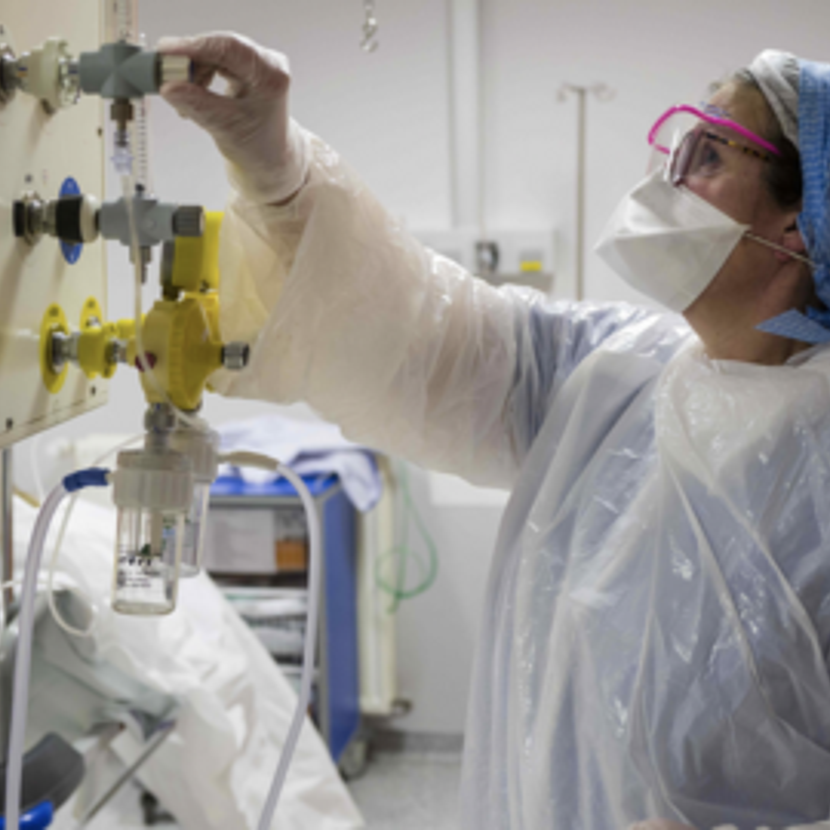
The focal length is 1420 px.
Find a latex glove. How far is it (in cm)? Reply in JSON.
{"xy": [244, 112], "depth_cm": 119.9}
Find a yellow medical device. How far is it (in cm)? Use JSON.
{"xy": [164, 330], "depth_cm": 113.9}
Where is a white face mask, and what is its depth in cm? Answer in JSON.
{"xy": [668, 241], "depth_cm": 143.1}
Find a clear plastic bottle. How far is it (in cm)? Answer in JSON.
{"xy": [149, 530], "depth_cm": 113.5}
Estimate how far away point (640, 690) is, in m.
1.271
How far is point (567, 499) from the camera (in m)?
1.426
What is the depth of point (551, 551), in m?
1.413
